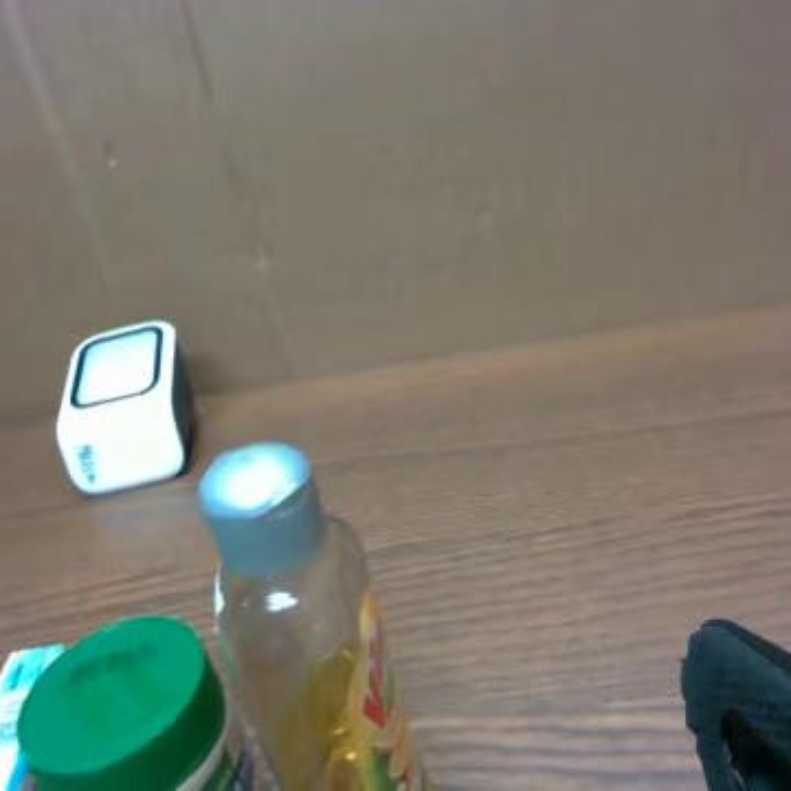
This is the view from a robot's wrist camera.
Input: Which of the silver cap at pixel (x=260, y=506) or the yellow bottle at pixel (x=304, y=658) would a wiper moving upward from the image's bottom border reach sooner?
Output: the yellow bottle
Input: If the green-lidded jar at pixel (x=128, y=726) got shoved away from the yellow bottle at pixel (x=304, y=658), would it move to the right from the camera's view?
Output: no
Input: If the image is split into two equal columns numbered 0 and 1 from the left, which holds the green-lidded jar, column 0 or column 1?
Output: column 0
